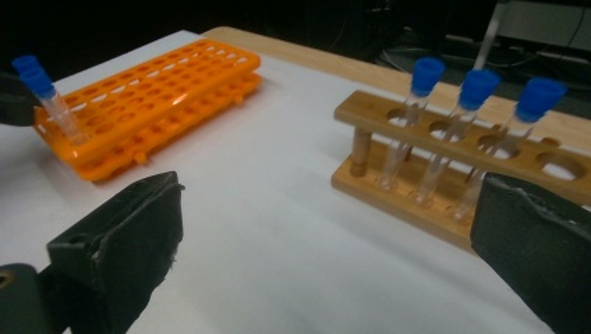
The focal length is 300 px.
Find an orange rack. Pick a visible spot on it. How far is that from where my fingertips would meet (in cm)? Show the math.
Where the fingertips would meet: pixel (318, 184), depth: about 11.2 cm
Orange rack: pixel (138, 107), depth: about 31.4 cm
Ahead = object depth - fingertip depth = 31.4 - 11.2 = 20.2 cm
Right of the fingertips: about -17.2 cm
Down from the fingertips: about -6.8 cm
Distance = sqrt(ahead^2 + right^2 + down^2) = sqrt(20.2^2 + (-17.2)^2 + (-6.8)^2) = 27.4 cm
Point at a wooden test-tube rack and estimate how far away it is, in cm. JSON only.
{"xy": [365, 110], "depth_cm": 21.7}
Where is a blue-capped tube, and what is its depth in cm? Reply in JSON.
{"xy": [430, 66], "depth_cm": 17.9}
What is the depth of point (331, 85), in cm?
41.4
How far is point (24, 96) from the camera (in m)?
0.28
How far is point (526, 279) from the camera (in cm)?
7.0
